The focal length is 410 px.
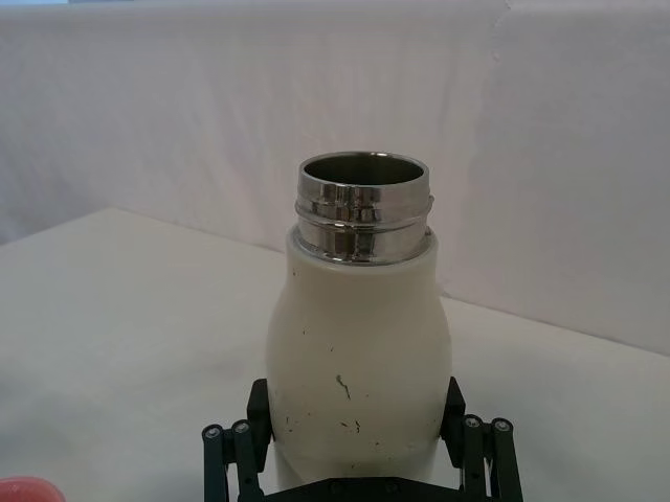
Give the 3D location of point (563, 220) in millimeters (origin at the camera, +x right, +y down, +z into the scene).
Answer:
(205, -34, 373)

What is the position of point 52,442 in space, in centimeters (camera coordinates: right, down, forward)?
(-20.8, 13.5, 29.8)

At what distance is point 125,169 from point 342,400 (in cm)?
62.8

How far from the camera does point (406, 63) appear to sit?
372mm

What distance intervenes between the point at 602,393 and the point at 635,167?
0.190 metres

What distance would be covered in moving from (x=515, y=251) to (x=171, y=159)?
0.460m

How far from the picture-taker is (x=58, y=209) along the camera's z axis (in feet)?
2.549

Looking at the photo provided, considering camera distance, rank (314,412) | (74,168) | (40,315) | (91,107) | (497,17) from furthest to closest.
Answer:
1. (74,168)
2. (91,107)
3. (40,315)
4. (497,17)
5. (314,412)

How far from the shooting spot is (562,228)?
37.7cm

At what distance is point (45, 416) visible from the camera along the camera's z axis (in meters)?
0.319

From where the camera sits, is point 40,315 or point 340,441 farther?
point 40,315

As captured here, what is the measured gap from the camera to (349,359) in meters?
0.125

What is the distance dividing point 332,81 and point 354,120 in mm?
44

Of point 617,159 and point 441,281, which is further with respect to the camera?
point 441,281

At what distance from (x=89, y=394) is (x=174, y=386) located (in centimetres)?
6.8

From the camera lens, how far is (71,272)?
0.522m

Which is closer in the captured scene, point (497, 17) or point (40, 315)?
point (497, 17)

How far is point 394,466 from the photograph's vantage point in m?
0.141

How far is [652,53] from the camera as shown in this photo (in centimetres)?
29.6

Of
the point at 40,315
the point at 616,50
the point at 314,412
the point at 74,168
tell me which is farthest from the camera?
the point at 74,168

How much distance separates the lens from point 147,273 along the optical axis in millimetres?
520

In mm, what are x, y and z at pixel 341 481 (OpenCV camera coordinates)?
(1, 67, 123)

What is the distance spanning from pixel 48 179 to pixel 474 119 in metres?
0.750
